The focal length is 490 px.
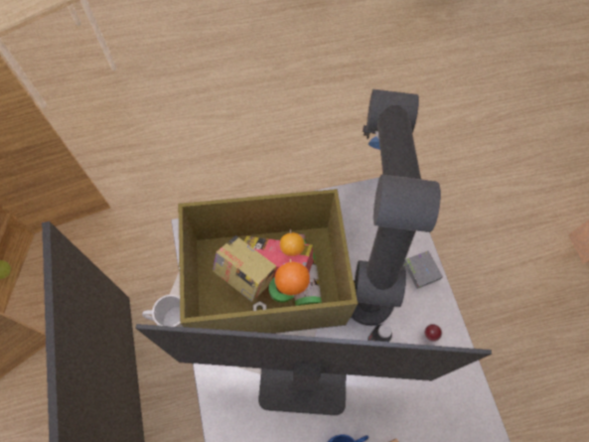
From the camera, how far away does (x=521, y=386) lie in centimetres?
183.6

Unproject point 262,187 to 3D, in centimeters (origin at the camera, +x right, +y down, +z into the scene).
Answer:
(-14.3, -15.1, 218.2)

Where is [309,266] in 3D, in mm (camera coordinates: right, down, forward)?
(38, 118, 1255)

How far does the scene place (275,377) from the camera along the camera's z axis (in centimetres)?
123.5

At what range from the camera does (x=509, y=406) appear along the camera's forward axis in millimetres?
1805

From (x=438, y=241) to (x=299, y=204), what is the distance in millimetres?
1029

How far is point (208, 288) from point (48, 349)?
0.409 meters

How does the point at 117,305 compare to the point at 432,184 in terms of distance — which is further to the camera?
the point at 117,305

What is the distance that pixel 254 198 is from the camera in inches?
47.81

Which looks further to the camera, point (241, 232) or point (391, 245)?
point (241, 232)

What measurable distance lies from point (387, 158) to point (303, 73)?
1.556 m

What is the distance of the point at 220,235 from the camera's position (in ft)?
4.552

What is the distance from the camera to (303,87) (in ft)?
7.947

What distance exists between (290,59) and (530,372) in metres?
1.811

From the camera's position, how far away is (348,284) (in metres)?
1.147

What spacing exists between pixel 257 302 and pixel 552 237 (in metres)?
1.455

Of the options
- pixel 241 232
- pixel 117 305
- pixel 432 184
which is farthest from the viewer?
pixel 117 305

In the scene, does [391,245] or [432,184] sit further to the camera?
[391,245]

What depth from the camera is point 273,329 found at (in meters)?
1.243

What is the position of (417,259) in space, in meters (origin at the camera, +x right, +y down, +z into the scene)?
(0.345, 0.109, 1.358)

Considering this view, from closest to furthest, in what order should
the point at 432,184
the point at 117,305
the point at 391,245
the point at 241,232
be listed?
the point at 432,184, the point at 391,245, the point at 241,232, the point at 117,305

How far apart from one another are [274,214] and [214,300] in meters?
0.289

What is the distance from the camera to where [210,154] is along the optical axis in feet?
7.380
